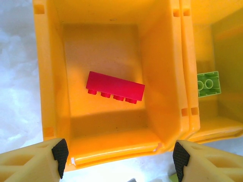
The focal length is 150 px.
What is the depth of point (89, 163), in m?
0.157
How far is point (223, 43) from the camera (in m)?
0.217
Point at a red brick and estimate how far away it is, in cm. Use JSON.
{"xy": [115, 87], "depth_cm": 16.7}
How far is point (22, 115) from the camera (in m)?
0.175
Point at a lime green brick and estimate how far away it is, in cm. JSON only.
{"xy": [208, 84], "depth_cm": 20.8}
